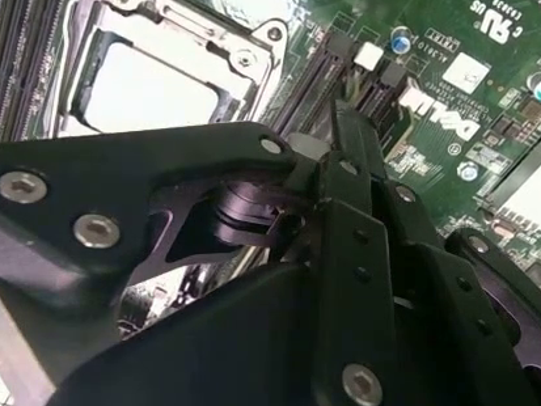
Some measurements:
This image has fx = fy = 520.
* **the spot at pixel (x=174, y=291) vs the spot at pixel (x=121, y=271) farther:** The spot at pixel (x=174, y=291).
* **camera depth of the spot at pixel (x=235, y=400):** 6.6 centimeters.
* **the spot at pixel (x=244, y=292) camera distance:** 8.2 centimeters.
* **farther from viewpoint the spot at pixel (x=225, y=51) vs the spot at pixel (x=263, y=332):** The spot at pixel (x=225, y=51).
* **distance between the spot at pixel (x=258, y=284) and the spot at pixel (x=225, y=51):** 11.9 centimeters.
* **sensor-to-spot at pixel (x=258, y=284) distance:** 8.5 centimeters.
